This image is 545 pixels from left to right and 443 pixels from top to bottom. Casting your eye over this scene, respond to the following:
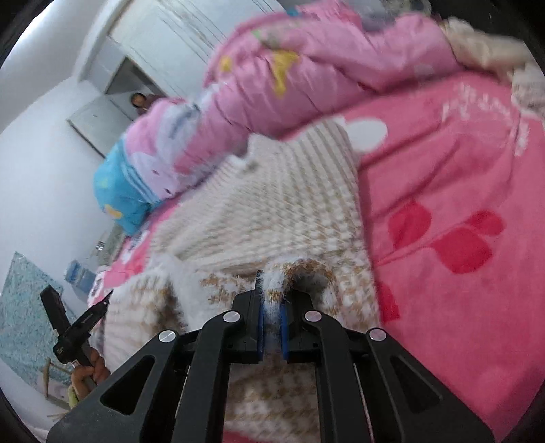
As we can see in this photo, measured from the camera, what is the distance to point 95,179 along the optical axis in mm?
715

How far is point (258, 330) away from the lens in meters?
0.074

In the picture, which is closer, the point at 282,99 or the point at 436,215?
the point at 436,215

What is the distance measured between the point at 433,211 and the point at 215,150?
1.581 ft

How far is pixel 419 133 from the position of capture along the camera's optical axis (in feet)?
0.645

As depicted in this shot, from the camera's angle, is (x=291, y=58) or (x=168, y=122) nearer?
(x=291, y=58)

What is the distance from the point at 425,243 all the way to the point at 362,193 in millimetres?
94

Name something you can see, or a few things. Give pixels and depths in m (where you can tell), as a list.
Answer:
- quilt (290,68): 0.338 m
- doorway (129,95)

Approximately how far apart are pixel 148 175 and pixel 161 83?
213.6 cm

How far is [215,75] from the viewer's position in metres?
0.556

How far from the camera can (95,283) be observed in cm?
85.1

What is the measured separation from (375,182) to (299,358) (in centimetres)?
20.6

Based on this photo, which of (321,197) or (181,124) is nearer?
(321,197)

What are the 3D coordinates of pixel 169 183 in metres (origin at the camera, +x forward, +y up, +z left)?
(0.615, 0.135, 0.326)

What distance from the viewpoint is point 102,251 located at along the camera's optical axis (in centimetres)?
87.3

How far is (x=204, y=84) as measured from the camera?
1.953ft

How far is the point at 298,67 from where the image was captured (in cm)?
33.5

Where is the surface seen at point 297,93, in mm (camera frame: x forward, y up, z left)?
(364, 269, -57)
